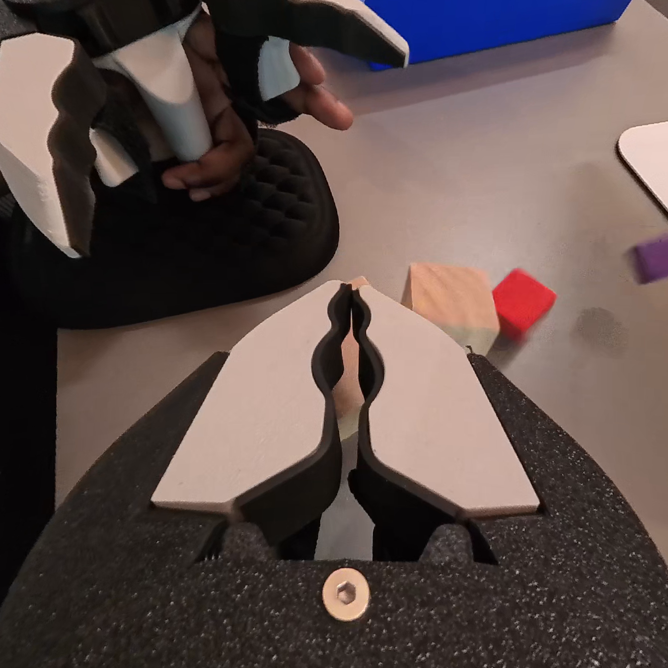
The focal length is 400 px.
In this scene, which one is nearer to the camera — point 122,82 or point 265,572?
point 265,572

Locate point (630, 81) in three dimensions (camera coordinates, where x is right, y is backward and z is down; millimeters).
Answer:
(257, -326, -219)

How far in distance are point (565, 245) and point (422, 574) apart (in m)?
0.257

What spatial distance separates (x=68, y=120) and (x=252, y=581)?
0.139 meters

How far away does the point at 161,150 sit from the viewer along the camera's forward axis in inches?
8.02

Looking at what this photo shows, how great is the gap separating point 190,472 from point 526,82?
39.4 cm

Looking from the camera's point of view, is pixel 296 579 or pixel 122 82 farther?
pixel 122 82

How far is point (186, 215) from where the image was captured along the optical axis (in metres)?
0.232

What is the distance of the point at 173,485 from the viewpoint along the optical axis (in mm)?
68

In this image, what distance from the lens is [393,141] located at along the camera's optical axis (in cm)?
28.8

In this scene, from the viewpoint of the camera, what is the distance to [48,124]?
0.118 meters

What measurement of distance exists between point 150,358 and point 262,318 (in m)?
0.061

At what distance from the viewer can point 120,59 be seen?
0.525 ft

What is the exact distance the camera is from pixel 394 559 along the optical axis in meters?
0.175

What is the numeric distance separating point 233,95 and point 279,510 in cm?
19.6

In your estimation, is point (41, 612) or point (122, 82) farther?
point (122, 82)

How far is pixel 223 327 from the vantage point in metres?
0.221

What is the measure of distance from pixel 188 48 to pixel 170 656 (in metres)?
0.221

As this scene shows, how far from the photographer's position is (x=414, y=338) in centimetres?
9.9

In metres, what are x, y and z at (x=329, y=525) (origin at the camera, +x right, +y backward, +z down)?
(-0.002, -0.181, 0.084)

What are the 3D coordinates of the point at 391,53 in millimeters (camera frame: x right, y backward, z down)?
(20, -135, -98)
